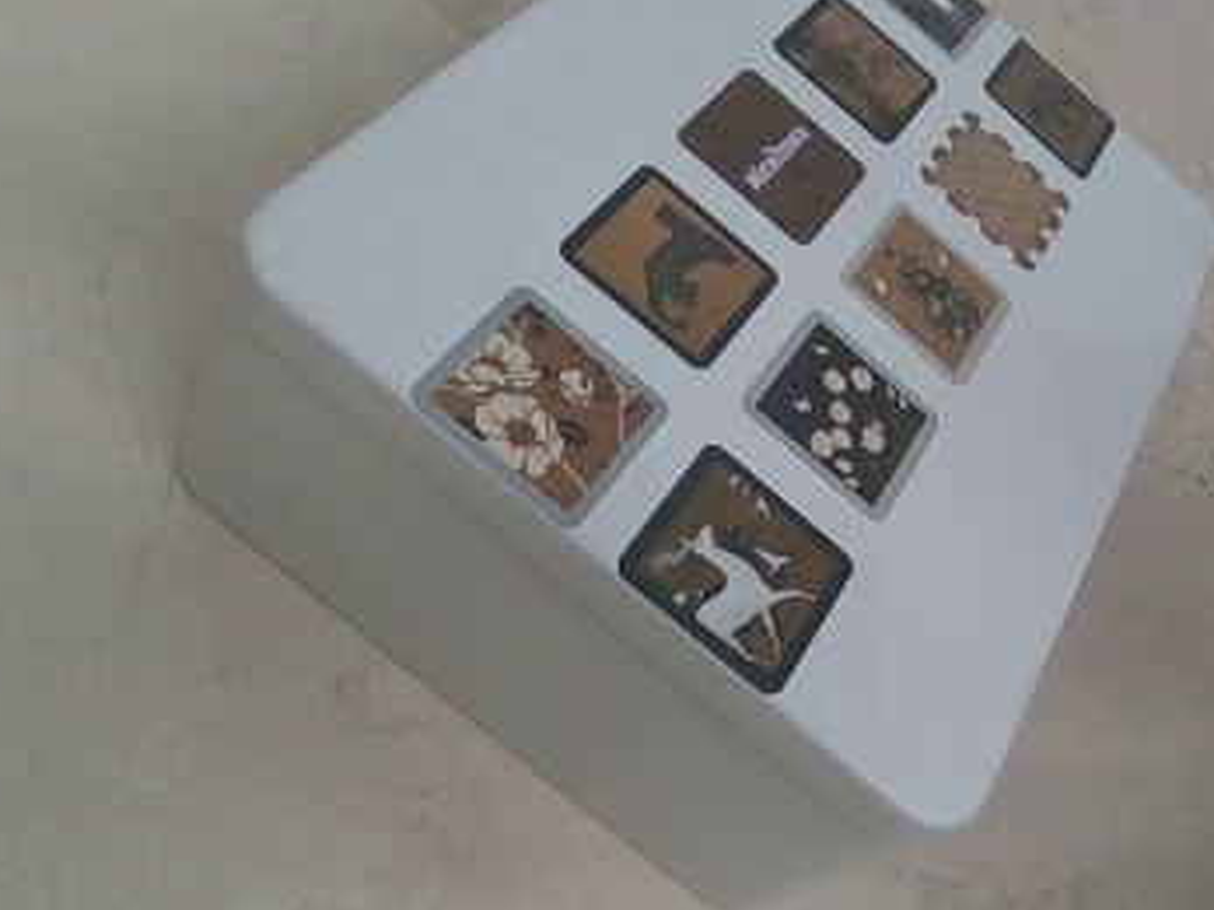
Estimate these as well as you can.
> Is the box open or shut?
shut
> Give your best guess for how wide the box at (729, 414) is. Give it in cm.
roughly 17.7 cm
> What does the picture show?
A closed white box with rounded corners, its top printed with rows of small brown, black and white pictures of flowers and animals, sits on a beige surface.
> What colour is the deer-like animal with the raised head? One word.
White
